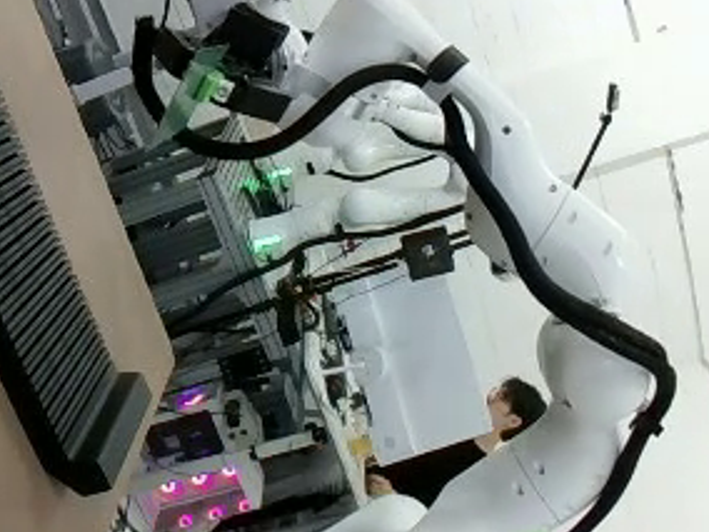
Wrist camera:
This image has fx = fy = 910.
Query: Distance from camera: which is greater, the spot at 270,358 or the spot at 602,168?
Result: the spot at 602,168
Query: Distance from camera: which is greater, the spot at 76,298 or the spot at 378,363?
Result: the spot at 378,363
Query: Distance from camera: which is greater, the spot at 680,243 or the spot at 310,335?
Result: the spot at 680,243
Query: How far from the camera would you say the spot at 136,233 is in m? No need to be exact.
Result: roughly 2.7 m
